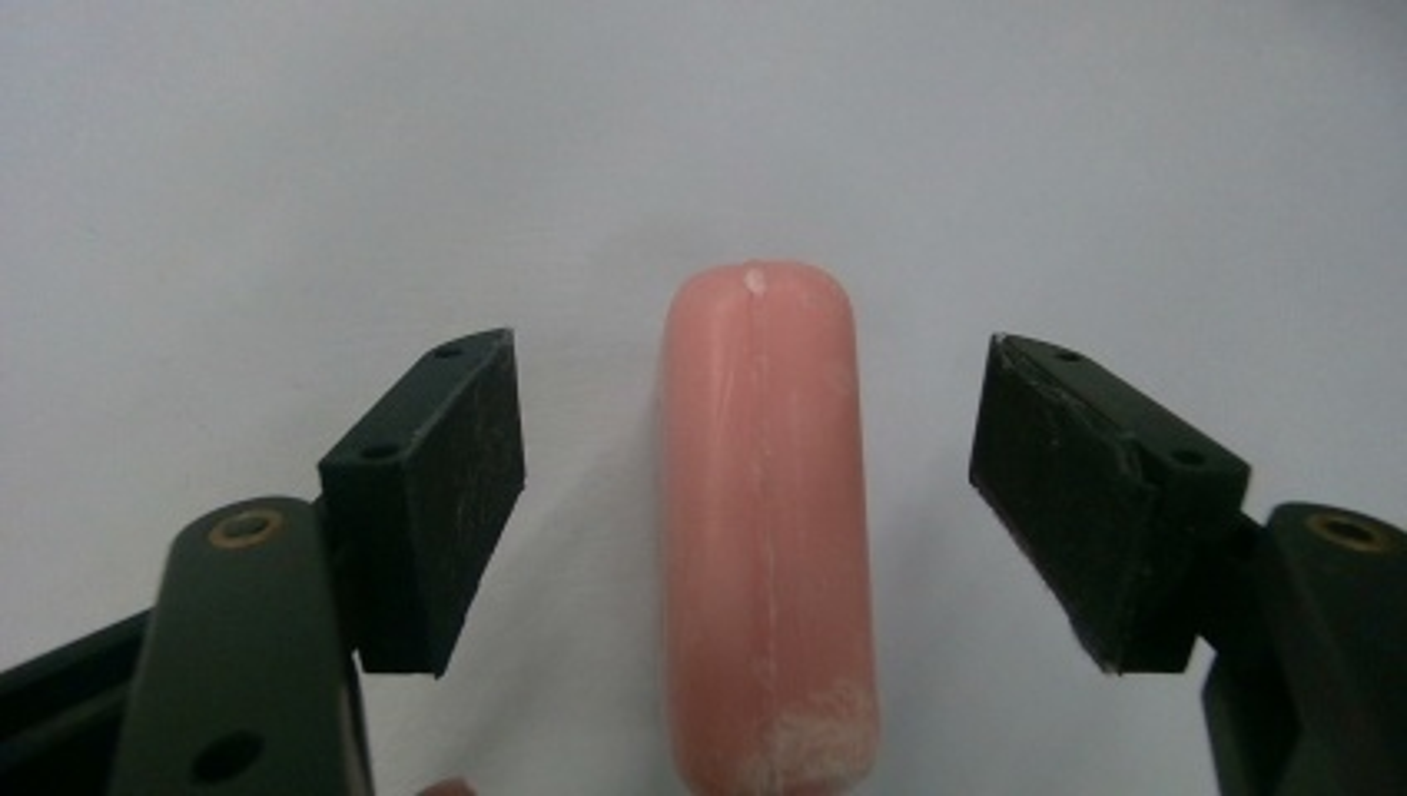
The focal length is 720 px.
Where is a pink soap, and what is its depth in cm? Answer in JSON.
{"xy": [768, 638], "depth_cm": 9.6}
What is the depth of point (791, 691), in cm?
9.5
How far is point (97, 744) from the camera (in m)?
0.06
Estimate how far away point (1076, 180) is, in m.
0.18
